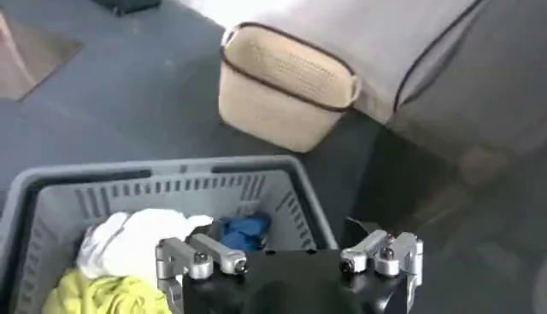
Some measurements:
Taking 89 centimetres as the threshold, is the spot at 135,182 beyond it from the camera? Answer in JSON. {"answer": false}
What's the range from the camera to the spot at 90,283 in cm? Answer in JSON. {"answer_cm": 40.9}
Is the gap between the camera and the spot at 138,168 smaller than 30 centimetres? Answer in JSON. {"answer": false}
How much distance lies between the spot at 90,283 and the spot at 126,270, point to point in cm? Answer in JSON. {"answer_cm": 5.1}
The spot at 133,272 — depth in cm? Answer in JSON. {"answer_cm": 42.7}
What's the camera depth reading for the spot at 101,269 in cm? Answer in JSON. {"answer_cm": 41.9}
